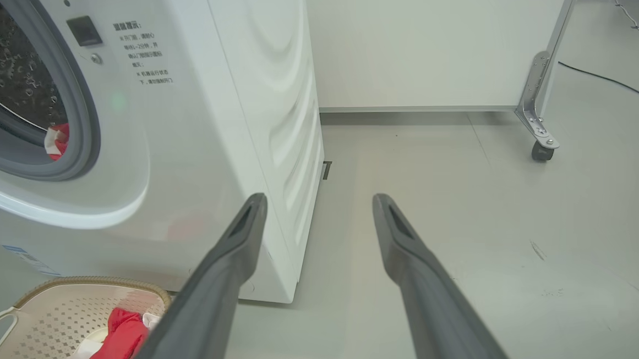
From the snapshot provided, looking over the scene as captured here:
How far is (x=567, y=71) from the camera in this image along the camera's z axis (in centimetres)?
118.1

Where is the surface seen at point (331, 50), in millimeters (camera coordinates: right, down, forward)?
(28, -372, 801)

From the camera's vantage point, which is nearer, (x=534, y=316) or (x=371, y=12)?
(x=534, y=316)

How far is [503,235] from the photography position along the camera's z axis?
1.946 ft

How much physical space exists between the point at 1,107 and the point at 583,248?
1083 millimetres

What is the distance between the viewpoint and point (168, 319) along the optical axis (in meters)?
0.059

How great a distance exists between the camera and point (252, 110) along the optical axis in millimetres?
312

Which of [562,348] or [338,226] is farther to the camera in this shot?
[338,226]

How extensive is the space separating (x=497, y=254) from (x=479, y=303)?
0.414ft

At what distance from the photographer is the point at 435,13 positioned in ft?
2.340

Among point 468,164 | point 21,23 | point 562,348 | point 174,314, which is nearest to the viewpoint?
point 174,314

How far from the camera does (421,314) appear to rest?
6.6 cm

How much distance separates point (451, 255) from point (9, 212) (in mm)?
796

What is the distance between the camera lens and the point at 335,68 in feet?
2.723

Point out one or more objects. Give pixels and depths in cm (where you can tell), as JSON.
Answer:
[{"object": "caster wheel", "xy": [541, 153], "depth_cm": 73.4}, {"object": "dark cable", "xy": [606, 78]}]

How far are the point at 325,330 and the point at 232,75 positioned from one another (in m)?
0.436

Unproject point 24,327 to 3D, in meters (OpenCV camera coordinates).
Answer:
(-0.485, 0.242, 0.379)

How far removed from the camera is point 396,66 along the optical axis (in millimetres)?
808
